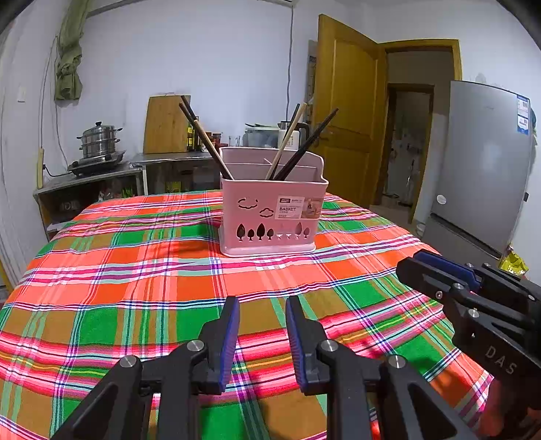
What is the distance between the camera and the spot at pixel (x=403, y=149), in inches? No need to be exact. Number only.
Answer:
131
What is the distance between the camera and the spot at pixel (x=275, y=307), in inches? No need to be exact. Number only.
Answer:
9
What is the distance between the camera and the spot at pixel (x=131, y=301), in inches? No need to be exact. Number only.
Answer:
8
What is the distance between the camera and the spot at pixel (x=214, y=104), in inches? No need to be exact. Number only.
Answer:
60
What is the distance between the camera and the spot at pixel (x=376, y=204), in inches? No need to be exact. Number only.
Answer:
129
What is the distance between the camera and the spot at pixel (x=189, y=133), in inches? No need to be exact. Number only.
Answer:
59
